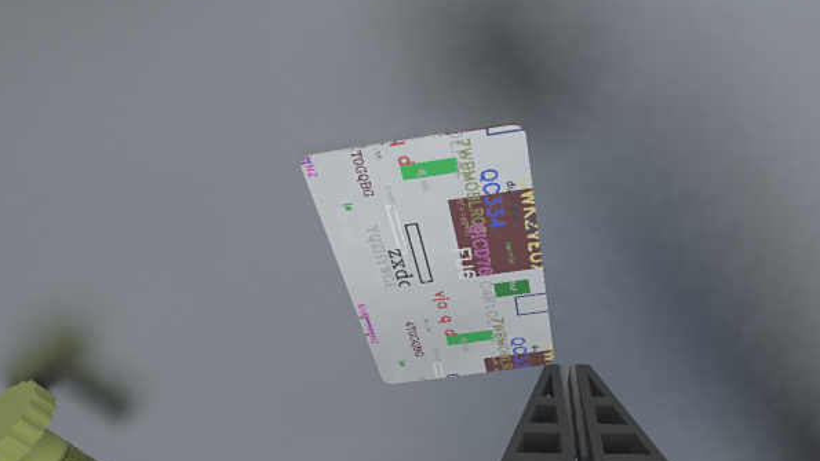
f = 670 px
Along the gripper's pointing direction, how far is the fingertip plane from the bolt (millimetres)? Just the number.
21
Relative to where the hand is now, is the card left or right?
left
Relative to the hand, does the bolt fall on the left or right?
left
